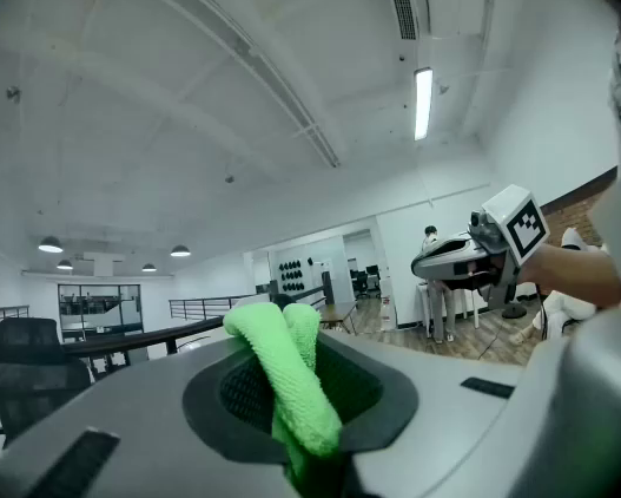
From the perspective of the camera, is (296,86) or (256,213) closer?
(296,86)

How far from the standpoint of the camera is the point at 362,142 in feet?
10.488

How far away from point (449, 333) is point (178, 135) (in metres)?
5.225

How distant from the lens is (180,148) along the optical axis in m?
2.400

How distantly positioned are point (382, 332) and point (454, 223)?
243.8cm

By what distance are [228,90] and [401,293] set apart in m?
4.350

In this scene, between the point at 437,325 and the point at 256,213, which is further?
the point at 256,213

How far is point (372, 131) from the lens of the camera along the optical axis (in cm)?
291.5

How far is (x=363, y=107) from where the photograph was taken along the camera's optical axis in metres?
2.348

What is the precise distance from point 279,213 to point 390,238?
8.360 feet

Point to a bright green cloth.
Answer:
(295, 391)

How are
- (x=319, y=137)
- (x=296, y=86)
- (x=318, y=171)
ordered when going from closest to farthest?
1. (x=296, y=86)
2. (x=319, y=137)
3. (x=318, y=171)

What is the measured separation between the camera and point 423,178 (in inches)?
120.79

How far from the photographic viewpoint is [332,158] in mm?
3384

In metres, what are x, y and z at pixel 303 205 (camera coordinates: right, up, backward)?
(-0.155, 0.988, -3.995)

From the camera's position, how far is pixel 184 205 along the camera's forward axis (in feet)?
13.824

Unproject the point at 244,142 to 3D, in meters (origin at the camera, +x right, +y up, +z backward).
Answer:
(-1.155, 1.913, -2.728)

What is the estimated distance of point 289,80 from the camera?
5.678ft
